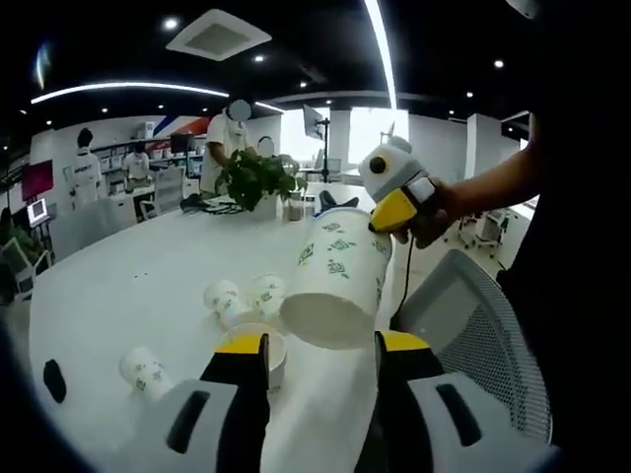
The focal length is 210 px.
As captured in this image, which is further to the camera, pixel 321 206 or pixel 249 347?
pixel 321 206

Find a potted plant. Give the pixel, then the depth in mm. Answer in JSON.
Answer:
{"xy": [258, 179], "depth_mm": 772}

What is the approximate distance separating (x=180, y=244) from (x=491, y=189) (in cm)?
85.5

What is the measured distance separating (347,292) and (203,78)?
5.172 meters

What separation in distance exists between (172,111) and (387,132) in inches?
212.38

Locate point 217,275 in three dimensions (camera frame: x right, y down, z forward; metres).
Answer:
(-0.253, 0.096, 0.465)

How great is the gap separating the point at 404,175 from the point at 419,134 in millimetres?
5901

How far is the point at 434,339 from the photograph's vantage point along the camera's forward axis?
0.259 meters

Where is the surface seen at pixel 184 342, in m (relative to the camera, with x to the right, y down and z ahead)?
(-0.226, 0.178, 0.261)

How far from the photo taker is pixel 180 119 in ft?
14.002

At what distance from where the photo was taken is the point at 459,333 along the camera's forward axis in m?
0.214

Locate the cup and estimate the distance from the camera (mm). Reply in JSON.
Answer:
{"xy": [341, 276], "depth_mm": 105}

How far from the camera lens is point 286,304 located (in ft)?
0.350

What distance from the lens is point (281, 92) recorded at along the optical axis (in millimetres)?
4604

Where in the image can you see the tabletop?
[128,286]

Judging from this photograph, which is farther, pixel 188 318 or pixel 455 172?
pixel 455 172

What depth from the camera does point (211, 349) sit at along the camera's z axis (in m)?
0.263

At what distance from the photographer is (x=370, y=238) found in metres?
0.134

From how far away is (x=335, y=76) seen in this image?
146.45 inches

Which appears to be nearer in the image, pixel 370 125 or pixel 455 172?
pixel 455 172
